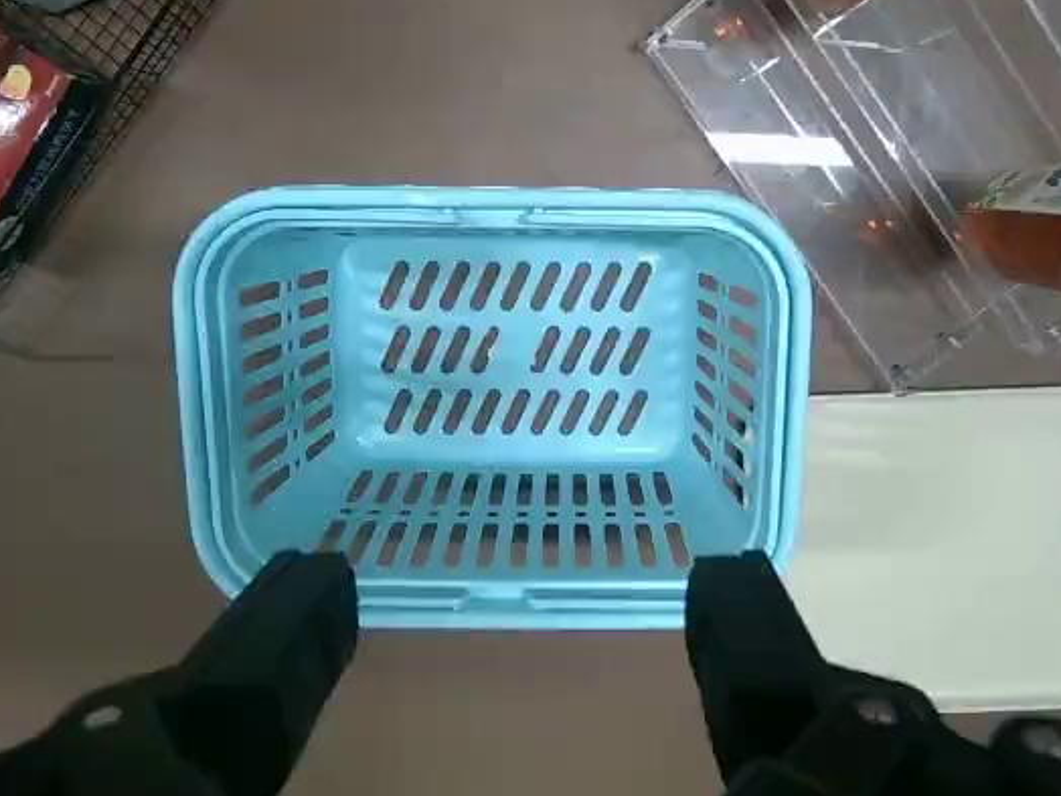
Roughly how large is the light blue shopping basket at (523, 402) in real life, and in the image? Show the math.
Real size ≈ 32.0 cm
Opposite edges: (182, 405), (805, 410)
Size in pixels = √((805 − 182)² + (410 − 405)²) = 623 px
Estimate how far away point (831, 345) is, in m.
0.582
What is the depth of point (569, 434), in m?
0.588
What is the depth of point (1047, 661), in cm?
62.4
